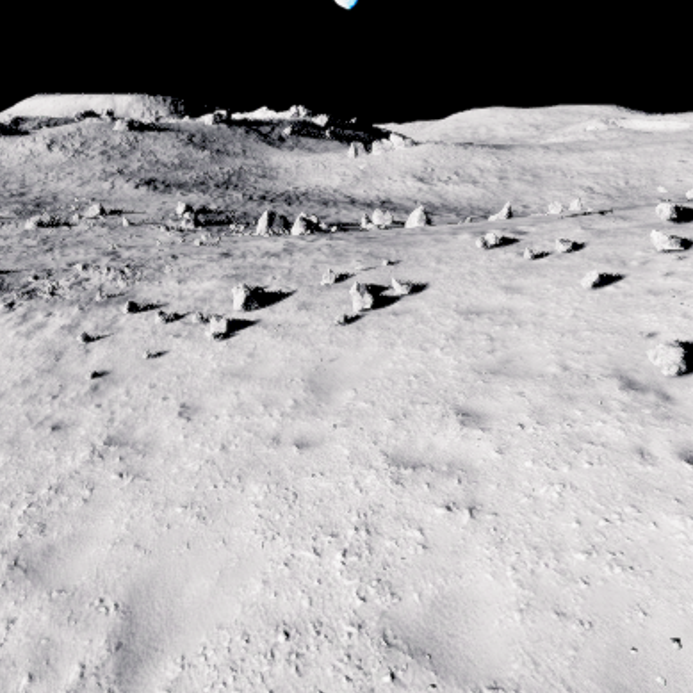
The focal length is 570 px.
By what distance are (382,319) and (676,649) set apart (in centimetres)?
707

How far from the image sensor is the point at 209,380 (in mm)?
9389

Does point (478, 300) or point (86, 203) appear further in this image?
point (86, 203)

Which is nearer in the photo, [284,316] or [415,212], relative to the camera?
[284,316]

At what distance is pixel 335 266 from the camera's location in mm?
14691

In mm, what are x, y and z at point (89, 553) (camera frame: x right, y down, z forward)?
(-2721, 2191, 6024)

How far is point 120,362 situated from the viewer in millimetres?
10833

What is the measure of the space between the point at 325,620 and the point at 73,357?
882 cm

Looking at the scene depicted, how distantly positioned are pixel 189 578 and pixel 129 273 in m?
15.6

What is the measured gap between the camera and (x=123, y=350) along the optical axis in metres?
11.5

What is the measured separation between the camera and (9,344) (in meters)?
13.0

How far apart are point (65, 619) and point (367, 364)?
5108 mm

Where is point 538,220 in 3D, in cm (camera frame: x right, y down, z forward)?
(559, -367, 1660)

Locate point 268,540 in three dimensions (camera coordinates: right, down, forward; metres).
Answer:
(-0.79, 1.97, 5.77)

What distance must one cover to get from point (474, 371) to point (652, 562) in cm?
364

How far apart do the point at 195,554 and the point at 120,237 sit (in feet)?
111

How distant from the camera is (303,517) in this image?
595 cm

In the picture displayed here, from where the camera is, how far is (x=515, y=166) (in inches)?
2934

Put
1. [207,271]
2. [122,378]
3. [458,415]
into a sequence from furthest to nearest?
[207,271] → [122,378] → [458,415]

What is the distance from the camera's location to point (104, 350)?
1165cm

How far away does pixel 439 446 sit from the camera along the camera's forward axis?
650 cm

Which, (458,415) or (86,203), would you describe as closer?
(458,415)

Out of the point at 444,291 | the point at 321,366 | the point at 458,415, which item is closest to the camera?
the point at 458,415
